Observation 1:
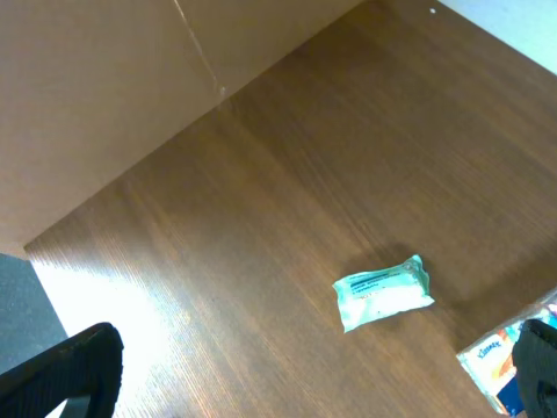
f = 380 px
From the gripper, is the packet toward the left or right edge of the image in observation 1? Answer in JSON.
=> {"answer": "right"}
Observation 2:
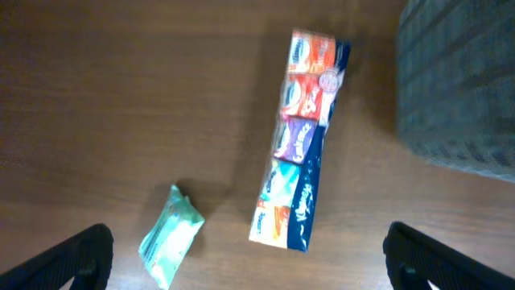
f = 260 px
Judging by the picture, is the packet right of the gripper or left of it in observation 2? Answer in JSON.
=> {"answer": "left"}
